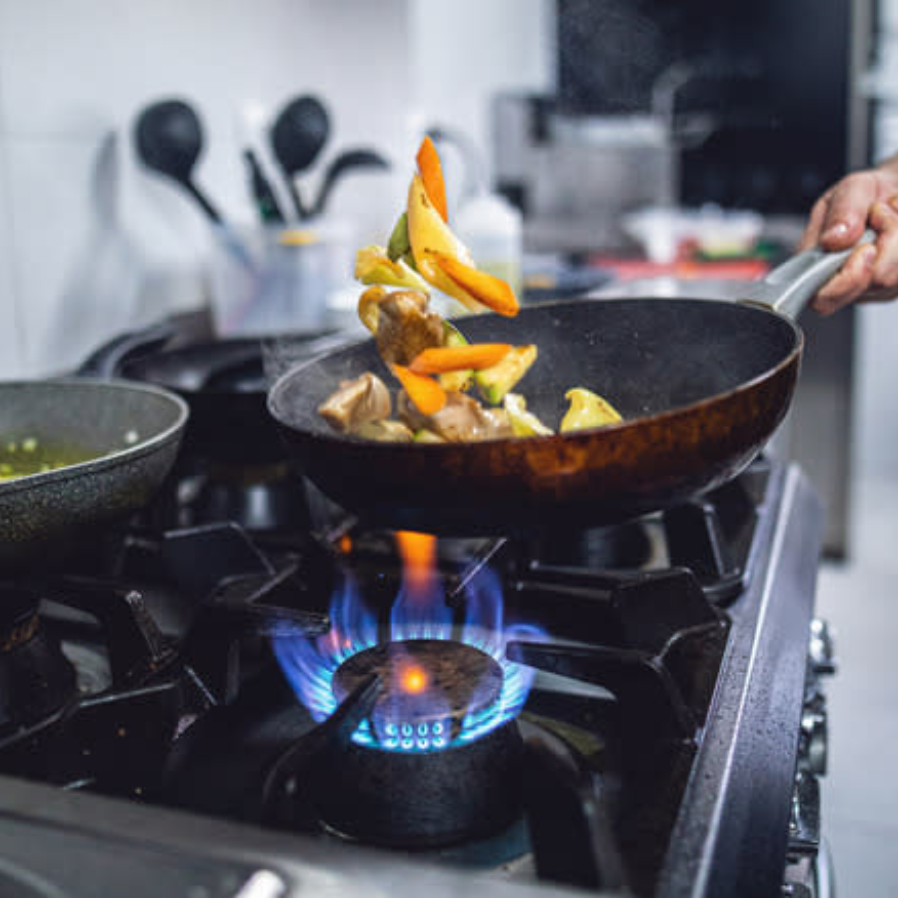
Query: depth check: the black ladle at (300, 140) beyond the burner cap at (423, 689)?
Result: yes
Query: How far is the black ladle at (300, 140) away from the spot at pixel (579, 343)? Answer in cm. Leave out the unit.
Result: 70.2
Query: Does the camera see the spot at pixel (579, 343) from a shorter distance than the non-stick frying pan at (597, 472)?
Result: no
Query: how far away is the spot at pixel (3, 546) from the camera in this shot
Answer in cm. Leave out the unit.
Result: 78.2
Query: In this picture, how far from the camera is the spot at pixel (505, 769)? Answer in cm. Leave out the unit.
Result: 72.0
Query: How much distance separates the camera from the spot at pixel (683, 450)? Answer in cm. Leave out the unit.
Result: 73.9
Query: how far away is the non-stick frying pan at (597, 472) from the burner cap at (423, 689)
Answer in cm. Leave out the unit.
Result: 14.5
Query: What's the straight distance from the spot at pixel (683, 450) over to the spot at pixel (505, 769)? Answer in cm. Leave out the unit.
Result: 18.7
